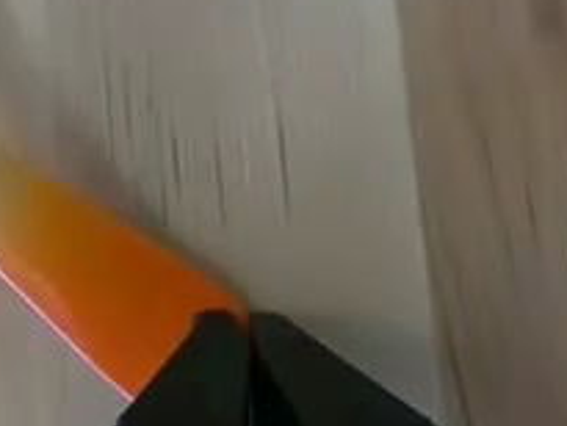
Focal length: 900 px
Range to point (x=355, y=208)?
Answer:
0.089 meters
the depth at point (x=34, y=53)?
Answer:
0.087 meters
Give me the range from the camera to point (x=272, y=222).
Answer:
0.089 meters
